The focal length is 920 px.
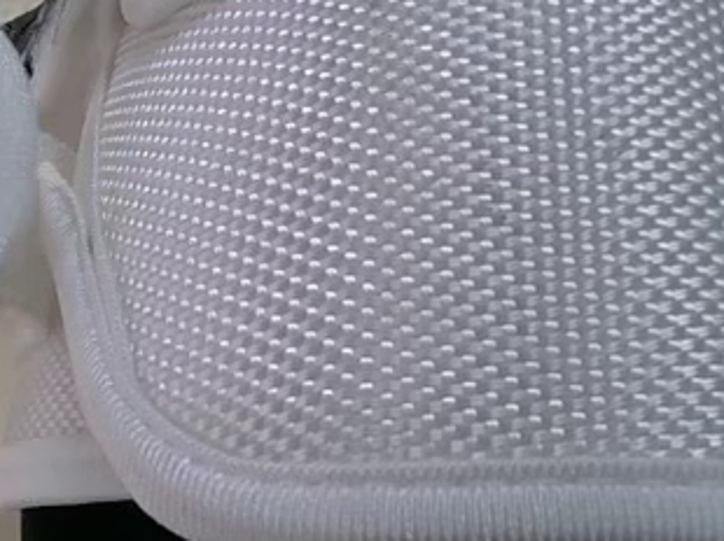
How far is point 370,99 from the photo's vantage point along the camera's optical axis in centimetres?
7.7

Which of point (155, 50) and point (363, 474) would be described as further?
point (155, 50)

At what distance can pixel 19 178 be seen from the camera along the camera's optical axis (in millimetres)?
88

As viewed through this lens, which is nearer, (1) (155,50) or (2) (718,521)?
(2) (718,521)

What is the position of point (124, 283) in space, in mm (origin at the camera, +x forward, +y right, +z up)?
(79, -21, -1)

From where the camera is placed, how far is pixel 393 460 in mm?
62

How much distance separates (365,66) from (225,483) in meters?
0.037

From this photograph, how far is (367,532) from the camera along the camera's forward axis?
0.199 ft

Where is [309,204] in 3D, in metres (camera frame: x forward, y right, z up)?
(0.075, -0.004, 0.005)

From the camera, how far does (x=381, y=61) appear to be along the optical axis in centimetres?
7.9

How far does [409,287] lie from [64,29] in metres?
0.060

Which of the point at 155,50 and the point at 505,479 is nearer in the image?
the point at 505,479

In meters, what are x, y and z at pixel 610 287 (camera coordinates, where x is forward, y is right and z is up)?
(0.069, 0.018, -0.001)

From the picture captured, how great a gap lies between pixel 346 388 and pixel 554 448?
0.015 metres

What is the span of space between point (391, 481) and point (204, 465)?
14 millimetres

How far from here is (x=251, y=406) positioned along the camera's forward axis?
67mm

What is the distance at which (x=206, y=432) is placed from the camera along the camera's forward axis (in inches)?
2.63

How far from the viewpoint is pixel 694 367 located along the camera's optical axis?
6.8 centimetres

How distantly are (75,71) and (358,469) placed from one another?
6.5cm

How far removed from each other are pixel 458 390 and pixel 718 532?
0.064ft

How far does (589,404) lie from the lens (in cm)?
6.5
